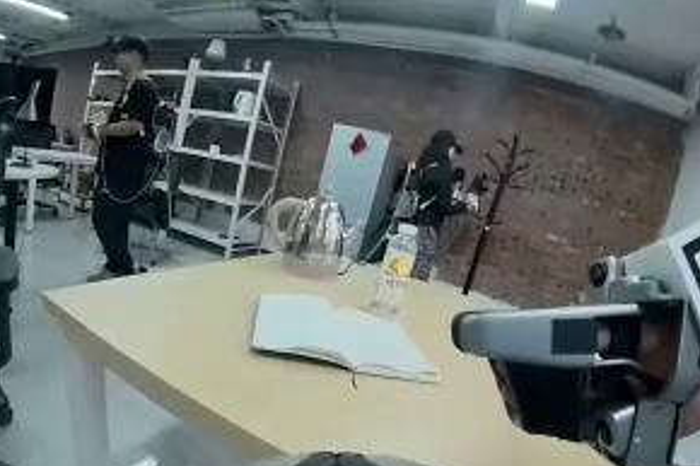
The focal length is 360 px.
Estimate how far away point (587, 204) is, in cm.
293.3
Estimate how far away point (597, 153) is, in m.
2.83
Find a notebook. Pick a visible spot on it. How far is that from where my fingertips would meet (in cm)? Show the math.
Where the fingertips would meet: pixel (352, 449), depth ~ 11.0 cm
Notebook: pixel (343, 336), depth ~ 57.5 cm
Forward = object depth - fingertip depth = 57.5 - 11.0 = 46.5 cm
Right of the fingertips ~ 1.9 cm
Down from the fingertips ~ 3.5 cm
Straight-line distance = sqrt(forward**2 + right**2 + down**2) = sqrt(46.5**2 + 1.9**2 + 3.5**2) = 46.7 cm
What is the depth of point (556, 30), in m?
2.46
